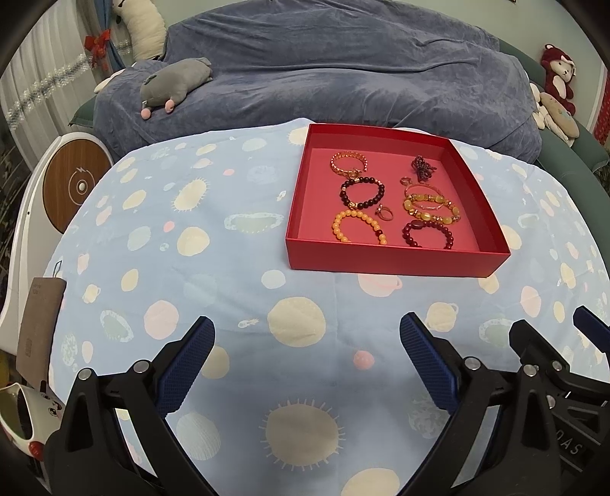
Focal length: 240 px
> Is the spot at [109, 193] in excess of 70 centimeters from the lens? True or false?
false
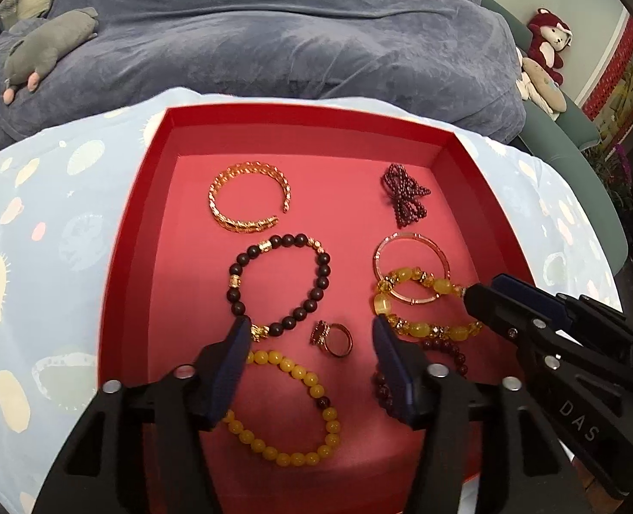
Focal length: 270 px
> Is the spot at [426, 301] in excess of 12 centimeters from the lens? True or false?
true
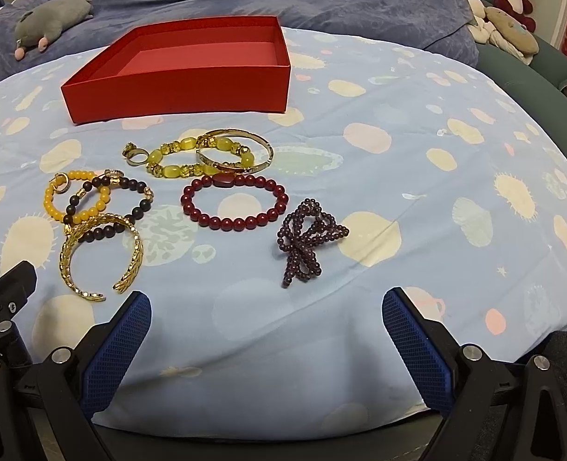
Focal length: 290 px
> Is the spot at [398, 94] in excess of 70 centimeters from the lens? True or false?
false
